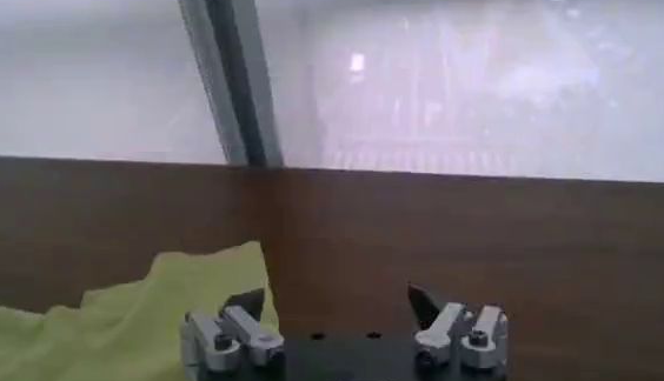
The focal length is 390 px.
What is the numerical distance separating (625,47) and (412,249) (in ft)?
0.905

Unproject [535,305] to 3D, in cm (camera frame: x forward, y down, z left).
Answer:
(26.3, 7.8, -13.9)

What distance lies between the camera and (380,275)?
298 mm

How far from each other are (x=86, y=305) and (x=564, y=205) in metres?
0.405

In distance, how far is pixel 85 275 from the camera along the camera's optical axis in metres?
0.329

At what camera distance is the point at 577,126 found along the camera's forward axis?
16.00 inches

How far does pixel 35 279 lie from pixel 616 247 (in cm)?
48.4

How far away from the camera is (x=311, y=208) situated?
36.6 centimetres

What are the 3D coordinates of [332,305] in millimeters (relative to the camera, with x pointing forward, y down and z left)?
(281, 85, 0)

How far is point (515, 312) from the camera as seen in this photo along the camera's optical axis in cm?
26.0

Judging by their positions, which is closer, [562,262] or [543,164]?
[562,262]

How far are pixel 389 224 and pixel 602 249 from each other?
0.529ft

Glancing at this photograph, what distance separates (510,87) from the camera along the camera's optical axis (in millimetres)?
401

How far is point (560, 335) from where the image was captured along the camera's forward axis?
0.800 ft

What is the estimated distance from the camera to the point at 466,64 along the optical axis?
1.304 ft

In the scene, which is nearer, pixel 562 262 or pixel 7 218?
pixel 562 262

